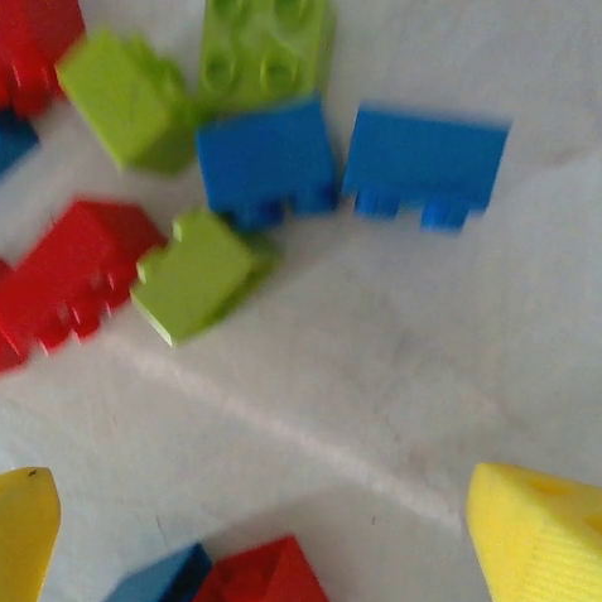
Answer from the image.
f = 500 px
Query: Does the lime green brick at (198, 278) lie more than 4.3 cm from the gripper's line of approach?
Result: Nope
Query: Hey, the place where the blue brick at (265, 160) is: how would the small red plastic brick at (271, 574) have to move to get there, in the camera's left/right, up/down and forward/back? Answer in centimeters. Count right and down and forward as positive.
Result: [-0.3, -11.6, -3.3]
